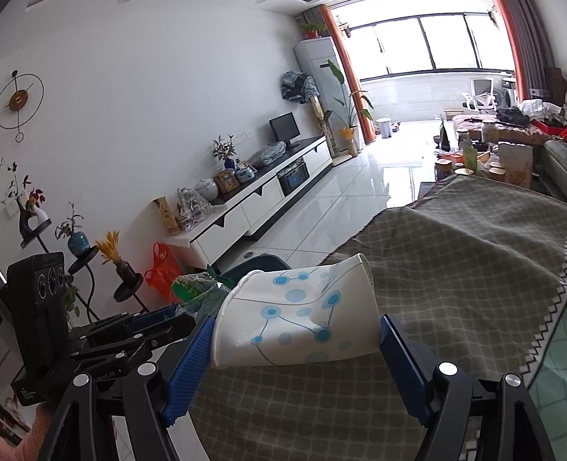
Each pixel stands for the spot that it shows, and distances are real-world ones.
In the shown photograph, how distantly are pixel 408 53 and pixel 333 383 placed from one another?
5.142 m

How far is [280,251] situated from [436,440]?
172.7 centimetres

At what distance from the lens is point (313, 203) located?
7.370 feet

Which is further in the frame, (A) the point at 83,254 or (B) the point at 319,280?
(A) the point at 83,254

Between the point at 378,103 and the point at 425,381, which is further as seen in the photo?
the point at 378,103

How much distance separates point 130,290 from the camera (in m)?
1.278

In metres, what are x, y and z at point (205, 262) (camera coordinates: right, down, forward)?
(-0.526, 0.211, 1.627)

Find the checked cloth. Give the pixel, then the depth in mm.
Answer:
(464,264), 184 mm

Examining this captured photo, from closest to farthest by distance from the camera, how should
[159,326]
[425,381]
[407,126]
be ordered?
[425,381]
[159,326]
[407,126]

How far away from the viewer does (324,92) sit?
287.2 cm

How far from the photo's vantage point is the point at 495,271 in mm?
160

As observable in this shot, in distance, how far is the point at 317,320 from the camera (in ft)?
0.334

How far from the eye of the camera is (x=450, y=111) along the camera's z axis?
10.859ft

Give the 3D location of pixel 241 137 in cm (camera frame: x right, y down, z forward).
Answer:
(-40.5, -88.9, 226.9)

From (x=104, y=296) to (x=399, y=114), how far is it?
491.9 cm

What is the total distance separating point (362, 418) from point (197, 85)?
2373mm

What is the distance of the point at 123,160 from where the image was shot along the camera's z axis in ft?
4.757

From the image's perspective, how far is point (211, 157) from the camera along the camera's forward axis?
6.641 ft
